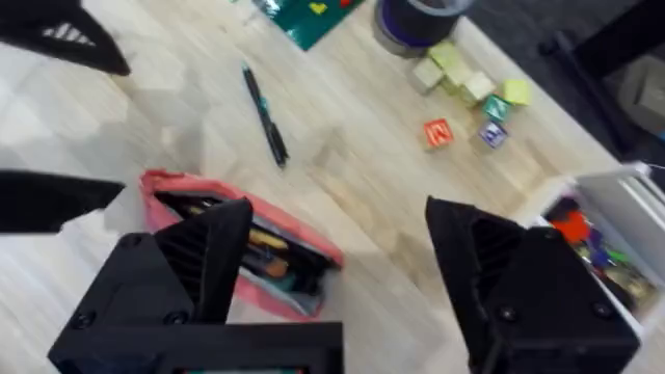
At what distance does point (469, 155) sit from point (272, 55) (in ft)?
0.936

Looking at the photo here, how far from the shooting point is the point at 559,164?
503mm

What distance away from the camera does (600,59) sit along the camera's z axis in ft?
4.367

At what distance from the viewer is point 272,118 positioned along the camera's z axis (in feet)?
1.567

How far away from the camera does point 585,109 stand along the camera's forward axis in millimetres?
1465

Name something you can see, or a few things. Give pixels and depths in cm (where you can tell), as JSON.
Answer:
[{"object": "black pen", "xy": [264, 114], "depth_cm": 47.1}, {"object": "dark round roll", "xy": [417, 21], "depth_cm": 43.4}, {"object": "bag", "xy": [248, 256]}]

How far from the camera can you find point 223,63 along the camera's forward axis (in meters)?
0.484

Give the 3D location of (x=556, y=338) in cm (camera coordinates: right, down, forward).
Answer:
(5.8, 4.2, 10.1)

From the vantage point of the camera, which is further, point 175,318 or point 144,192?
point 144,192

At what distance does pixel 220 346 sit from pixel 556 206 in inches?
18.54

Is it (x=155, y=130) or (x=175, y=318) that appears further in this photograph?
(x=155, y=130)

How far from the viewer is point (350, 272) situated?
45.4cm

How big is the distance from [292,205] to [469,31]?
1.111ft

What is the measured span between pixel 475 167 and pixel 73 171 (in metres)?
0.490

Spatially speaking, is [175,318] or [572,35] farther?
[572,35]

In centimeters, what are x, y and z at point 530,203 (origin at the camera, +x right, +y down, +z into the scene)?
(24.3, 2.7, 47.9)

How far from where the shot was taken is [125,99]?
0.465 meters

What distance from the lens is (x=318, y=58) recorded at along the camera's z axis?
19.58 inches
